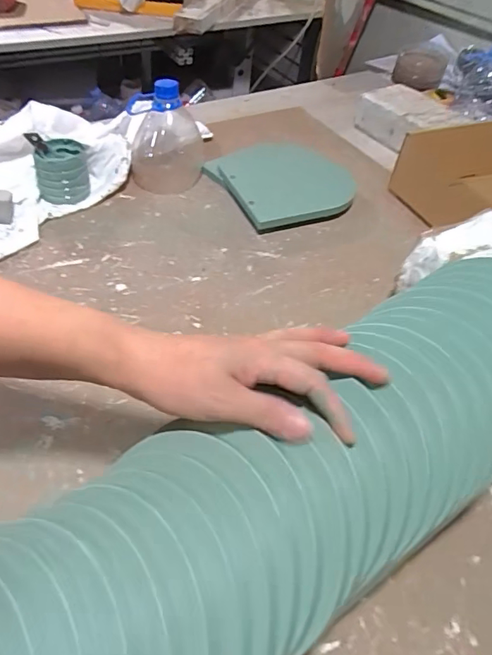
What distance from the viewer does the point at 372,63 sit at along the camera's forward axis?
119.5 centimetres

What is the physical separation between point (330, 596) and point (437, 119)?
2.362 feet

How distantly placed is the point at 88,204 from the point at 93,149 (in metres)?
0.075

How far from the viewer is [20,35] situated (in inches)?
47.38

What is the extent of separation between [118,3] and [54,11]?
0.643ft

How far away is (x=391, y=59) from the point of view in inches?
45.55

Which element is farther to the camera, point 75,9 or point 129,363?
point 75,9

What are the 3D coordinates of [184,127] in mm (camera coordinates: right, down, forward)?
(-94, -307, 736)

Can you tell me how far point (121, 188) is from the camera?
670 mm

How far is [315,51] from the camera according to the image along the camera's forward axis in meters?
1.538

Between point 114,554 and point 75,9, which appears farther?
point 75,9

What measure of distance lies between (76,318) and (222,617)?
17.1 centimetres

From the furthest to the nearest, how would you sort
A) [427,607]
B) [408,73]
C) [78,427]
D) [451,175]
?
[408,73]
[451,175]
[78,427]
[427,607]

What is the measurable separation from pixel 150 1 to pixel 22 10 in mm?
393

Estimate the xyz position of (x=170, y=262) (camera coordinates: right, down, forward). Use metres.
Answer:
(-0.090, -0.079, 0.584)

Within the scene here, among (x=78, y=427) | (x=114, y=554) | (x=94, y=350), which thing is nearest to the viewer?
(x=114, y=554)

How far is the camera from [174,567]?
0.837 feet

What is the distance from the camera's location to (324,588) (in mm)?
285

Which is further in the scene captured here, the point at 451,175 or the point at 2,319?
the point at 451,175

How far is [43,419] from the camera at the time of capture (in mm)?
433

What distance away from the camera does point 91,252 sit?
588mm

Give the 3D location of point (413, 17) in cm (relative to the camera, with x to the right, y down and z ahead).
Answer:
(43.0, -80.1, 123.1)

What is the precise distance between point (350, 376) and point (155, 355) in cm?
12.8
